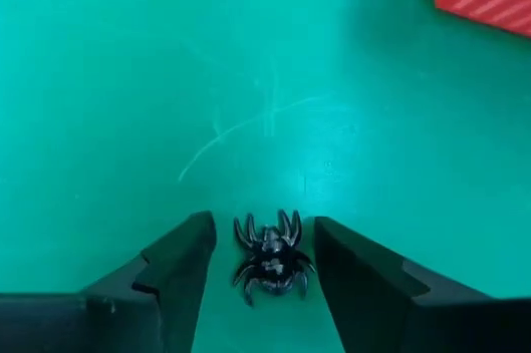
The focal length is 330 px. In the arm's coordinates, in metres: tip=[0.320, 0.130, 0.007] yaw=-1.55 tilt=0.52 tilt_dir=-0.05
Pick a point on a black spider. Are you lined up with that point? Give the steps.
Black spider: pixel (270, 258)
Spot straight below the gripper: (264, 229)
Offset right in the picture ≈ 0.001 m
Offset up in the picture ≈ -0.009 m
Picture right, in the arm's axes = (cos(yaw), sin(yaw)) = (cos(-1.55), sin(-1.55)) = (0.021, -1.000)
Picture up, in the arm's axes = (-sin(yaw), cos(yaw)) = (1.000, 0.021)
Move = offset right × picture right + offset up × picture up = 0.001 × (0.021, -1.000) + (-0.009) × (1.000, 0.021) = (-0.009, -0.001) m
Target = tip + move = (0.320, 0.130) + (-0.009, -0.001) = (0.311, 0.129) m
Length of the move = √((-0.009)² + (-0.001)²) = 0.009 m
Lined up (within 0.02 m)? 0.009 < 0.02, so yes
